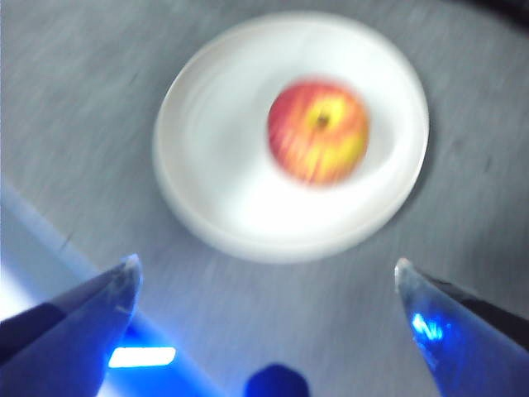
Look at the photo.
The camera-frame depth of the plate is 29.6 centimeters.
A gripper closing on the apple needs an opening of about 6.2 centimeters.
